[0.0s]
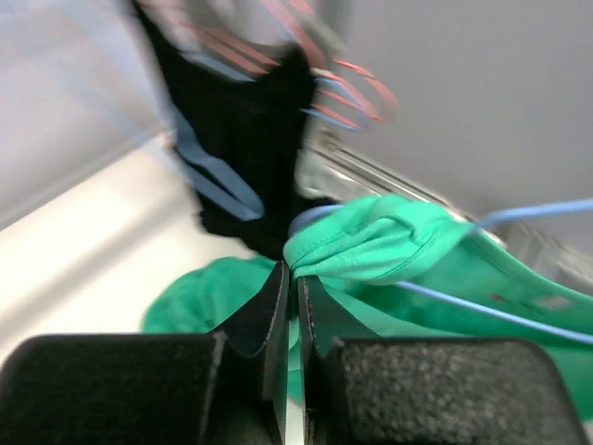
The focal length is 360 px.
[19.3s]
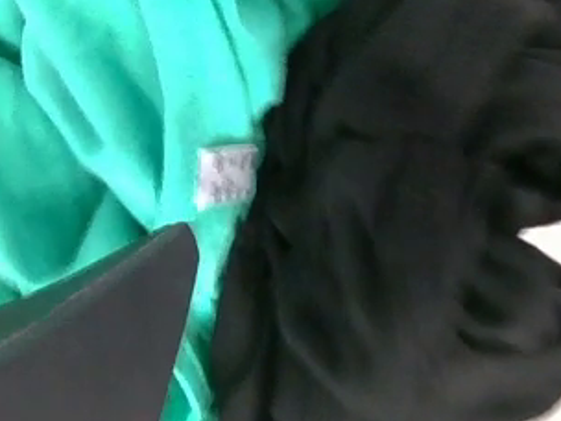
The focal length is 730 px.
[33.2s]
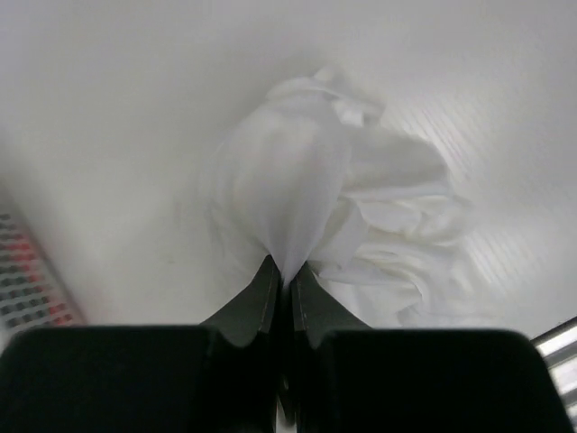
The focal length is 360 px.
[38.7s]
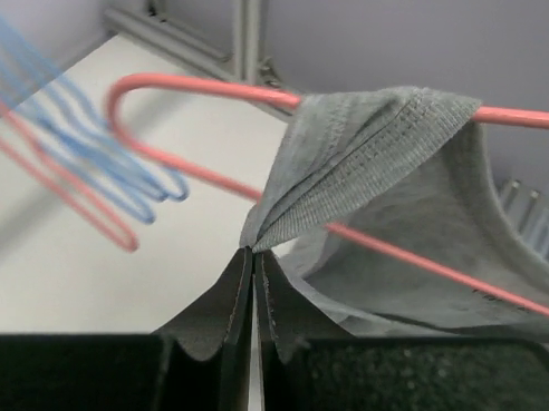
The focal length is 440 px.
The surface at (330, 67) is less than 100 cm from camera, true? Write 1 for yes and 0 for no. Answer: 1
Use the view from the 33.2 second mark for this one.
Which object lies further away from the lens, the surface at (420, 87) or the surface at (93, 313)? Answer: the surface at (93, 313)
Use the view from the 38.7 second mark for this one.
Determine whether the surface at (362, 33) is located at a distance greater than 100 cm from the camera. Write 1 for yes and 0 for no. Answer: 0
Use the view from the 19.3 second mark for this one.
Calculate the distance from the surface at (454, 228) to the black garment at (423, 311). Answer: 2.2 cm
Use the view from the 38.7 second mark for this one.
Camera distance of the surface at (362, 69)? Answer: 68.1 cm
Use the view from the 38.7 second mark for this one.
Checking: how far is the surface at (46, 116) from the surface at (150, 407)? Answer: 77.8 cm
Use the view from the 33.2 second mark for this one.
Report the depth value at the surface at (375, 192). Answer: 23.8 cm
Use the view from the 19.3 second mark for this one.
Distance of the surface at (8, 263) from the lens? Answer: 19.5 cm
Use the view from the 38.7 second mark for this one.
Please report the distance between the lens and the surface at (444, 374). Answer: 3.3 cm
